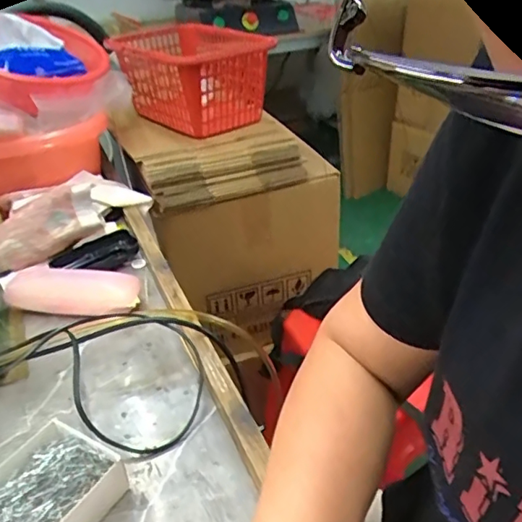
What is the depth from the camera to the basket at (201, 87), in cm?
94.5
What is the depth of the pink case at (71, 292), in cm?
62.6
